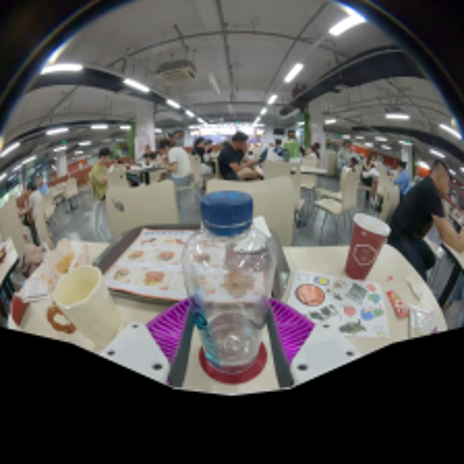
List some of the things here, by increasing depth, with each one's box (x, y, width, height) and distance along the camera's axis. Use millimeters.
- sticker sheet: [288, 269, 101, 69], 242 mm
- dark red paper cup: [346, 213, 46, 67], 258 mm
- sticker sheet: [106, 230, 89, 70], 363 mm
- beige chair: [207, 176, 87, 71], 657 mm
- beige chair: [106, 180, 74, 58], 659 mm
- beige chair: [263, 160, 33, 20], 1496 mm
- beige chair: [315, 172, 43, 66], 1680 mm
- beige chair: [108, 170, 20, 19], 1710 mm

